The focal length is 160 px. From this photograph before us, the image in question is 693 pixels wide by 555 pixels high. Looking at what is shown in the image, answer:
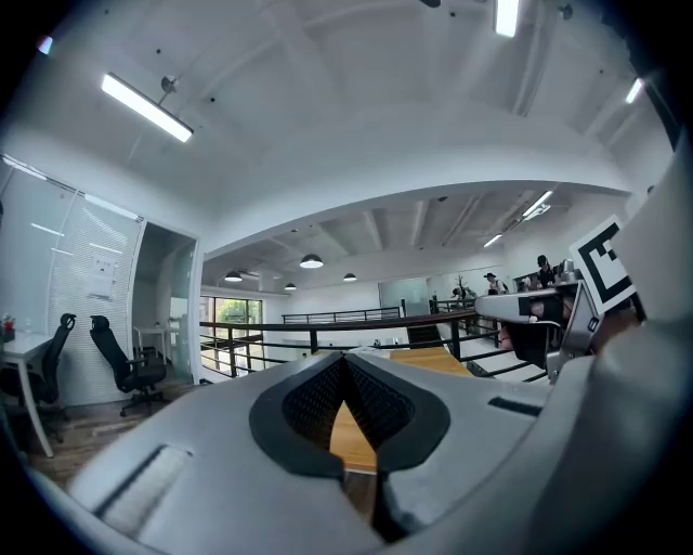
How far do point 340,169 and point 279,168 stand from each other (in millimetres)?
1041

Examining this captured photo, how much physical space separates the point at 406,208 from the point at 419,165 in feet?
10.585

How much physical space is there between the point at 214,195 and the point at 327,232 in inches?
136.26

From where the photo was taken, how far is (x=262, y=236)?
2.082m

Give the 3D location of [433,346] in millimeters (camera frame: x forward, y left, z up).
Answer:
(1242, -788, -637)

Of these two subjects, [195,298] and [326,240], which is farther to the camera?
[326,240]

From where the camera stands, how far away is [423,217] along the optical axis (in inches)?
179.96

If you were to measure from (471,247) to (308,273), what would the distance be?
8.177m

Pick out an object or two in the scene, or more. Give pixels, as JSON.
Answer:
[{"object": "tabletop", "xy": [352, 435]}]

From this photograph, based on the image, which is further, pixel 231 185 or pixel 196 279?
pixel 231 185

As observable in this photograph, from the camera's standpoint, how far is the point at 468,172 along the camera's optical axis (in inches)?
49.01

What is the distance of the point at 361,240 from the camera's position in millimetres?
6172

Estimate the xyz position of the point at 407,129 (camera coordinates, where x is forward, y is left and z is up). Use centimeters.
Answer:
(153.9, -79.5, 177.7)

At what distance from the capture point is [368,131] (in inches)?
67.55

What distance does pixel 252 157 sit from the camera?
221.6cm

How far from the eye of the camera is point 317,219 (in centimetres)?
182.8

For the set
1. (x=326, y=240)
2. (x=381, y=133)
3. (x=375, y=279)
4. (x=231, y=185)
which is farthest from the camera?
(x=375, y=279)

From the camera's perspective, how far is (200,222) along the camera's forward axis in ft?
7.137
